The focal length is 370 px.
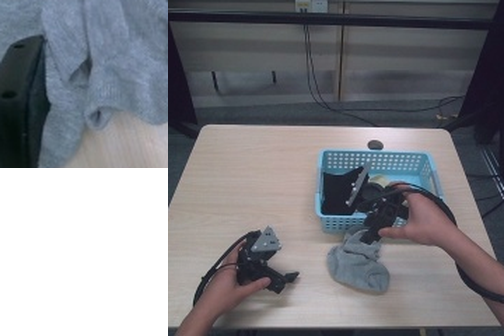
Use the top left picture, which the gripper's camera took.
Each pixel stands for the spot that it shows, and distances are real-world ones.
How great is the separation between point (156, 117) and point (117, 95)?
2.3cm

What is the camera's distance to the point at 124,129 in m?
0.21

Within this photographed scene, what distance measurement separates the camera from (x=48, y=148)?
206mm

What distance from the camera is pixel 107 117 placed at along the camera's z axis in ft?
0.62

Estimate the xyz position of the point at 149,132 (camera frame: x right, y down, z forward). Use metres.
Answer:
(0.036, 0.027, 0.211)

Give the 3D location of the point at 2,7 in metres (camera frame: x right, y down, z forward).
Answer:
(-0.042, -0.039, 0.187)

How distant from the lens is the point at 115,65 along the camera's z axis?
182 mm

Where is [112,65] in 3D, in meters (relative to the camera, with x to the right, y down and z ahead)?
(0.014, -0.009, 0.181)

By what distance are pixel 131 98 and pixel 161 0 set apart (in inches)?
2.12

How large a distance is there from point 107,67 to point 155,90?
0.084 ft

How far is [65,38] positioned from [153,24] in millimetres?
45

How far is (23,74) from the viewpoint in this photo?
0.09 metres

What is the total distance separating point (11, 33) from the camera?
194 millimetres

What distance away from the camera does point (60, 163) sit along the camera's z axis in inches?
8.32

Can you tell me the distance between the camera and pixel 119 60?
181 mm

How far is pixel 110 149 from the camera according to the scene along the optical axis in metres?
0.21
